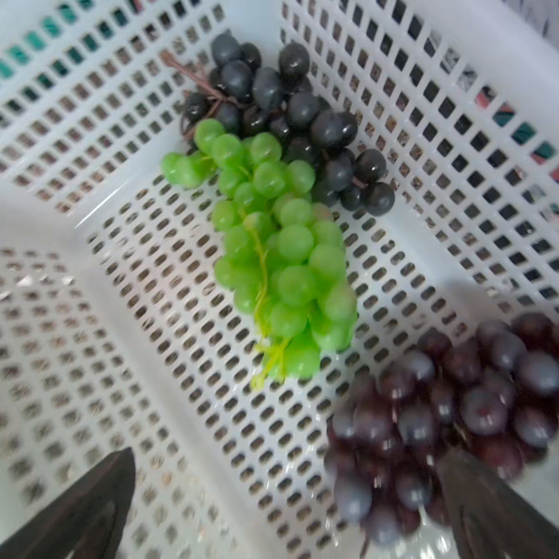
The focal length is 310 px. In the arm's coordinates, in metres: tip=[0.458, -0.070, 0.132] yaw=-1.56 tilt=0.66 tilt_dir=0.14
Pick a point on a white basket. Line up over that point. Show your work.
White basket: at (52, 329)
Spot straight below the gripper: (303, 408)
Offset right in the picture ≈ -0.143 m
Offset up in the picture ≈ 0.044 m
Picture right, in the arm's axes = (cos(yaw), sin(yaw)) = (cos(-1.56), sin(-1.56)) = (0.011, -1.000)
Picture up, in the arm's axes = (-sin(yaw), cos(yaw)) = (1.000, 0.011)
Move = offset right × picture right + offset up × picture up = -0.143 × (0.011, -1.000) + 0.044 × (1.000, 0.011) = (0.042, 0.143) m
Target = tip + move = (0.458, -0.070) + (0.042, 0.143) = (0.500, 0.073) m
Distance to move = √(0.042² + 0.143²) = 0.149 m
Lined up to begin with (within 0.02 m)? 0.149 ≥ 0.02, so no
